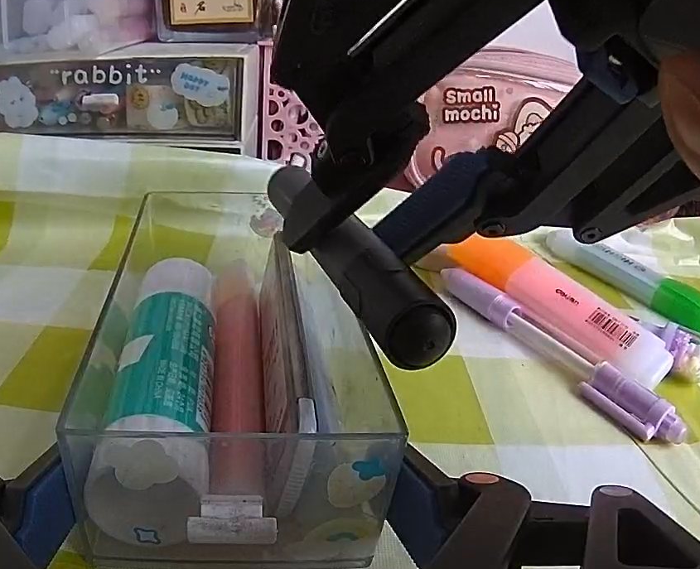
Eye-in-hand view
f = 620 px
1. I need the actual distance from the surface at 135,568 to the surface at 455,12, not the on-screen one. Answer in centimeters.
13.3 cm
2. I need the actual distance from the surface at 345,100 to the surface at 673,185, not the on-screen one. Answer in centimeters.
8.3 cm
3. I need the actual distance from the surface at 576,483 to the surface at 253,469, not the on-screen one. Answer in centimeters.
11.2 cm
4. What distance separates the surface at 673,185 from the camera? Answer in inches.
5.3 in
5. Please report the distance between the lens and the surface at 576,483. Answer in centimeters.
17.6 cm
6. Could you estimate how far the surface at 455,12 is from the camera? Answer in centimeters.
9.9 cm
